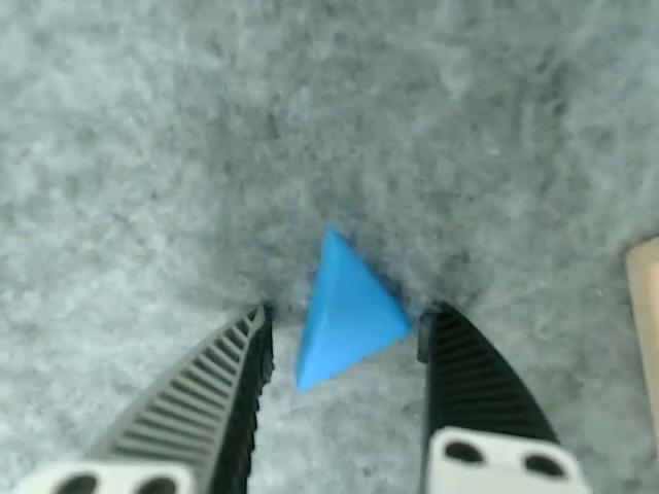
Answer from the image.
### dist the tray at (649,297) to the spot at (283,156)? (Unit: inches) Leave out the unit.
3.6

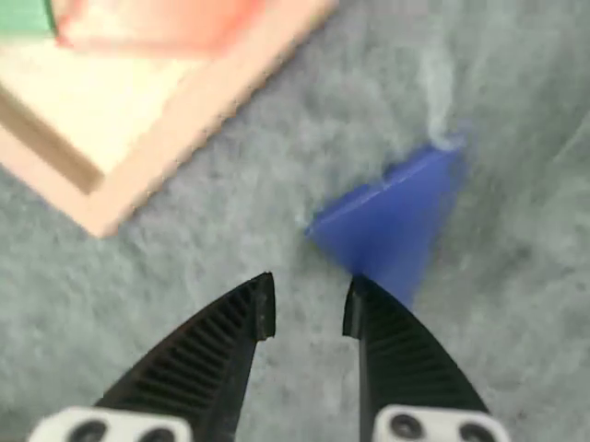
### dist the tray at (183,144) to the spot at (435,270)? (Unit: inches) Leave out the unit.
3.3

